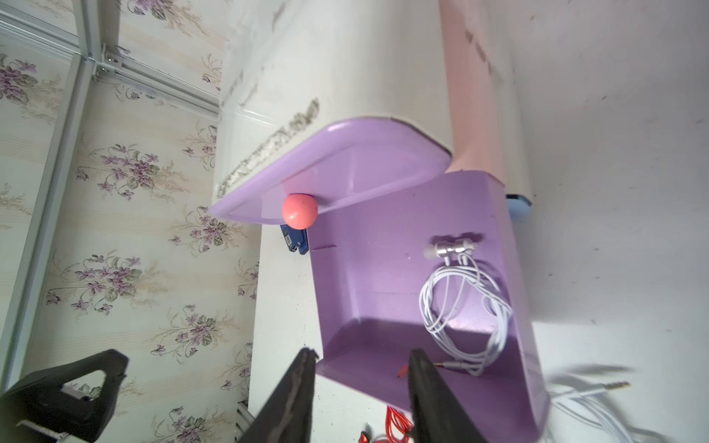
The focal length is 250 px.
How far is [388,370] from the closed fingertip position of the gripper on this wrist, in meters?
0.148

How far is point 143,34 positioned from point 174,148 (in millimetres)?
220

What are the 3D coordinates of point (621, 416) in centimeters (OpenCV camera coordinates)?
(19.0, 13.1, 17.8)

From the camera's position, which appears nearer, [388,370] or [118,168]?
[388,370]

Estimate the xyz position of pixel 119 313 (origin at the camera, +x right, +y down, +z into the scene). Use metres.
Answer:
(-0.497, 0.183, 0.521)

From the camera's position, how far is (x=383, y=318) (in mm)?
260

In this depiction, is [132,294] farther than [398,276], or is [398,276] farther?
[132,294]

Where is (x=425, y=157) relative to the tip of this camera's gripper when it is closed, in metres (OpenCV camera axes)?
(0.030, -0.076, 0.014)

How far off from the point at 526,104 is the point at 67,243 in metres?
0.785

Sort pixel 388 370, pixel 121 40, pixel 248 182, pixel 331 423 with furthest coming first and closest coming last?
1. pixel 121 40
2. pixel 331 423
3. pixel 388 370
4. pixel 248 182

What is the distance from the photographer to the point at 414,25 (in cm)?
9.8

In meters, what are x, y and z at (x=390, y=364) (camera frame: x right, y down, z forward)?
(0.031, 0.124, 0.229)

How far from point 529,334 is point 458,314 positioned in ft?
0.194

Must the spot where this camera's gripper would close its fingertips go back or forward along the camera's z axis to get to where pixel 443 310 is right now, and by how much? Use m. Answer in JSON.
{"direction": "forward", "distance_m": 0.108}

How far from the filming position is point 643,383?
17.3 cm

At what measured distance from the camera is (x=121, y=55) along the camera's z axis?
54.2 centimetres

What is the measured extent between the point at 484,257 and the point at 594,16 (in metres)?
0.229

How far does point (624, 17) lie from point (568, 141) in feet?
0.323

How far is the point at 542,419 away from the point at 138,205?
74.5 cm

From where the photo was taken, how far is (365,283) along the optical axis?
277mm

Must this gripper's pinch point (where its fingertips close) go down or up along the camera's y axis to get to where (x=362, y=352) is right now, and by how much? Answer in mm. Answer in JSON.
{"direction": "down", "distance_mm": 80}

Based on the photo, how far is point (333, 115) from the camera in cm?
9.0

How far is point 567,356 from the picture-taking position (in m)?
0.202

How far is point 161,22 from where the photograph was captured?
0.485 meters

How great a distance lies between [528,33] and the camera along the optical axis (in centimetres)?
25.7

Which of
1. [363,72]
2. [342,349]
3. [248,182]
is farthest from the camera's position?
[342,349]

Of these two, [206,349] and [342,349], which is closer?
[342,349]
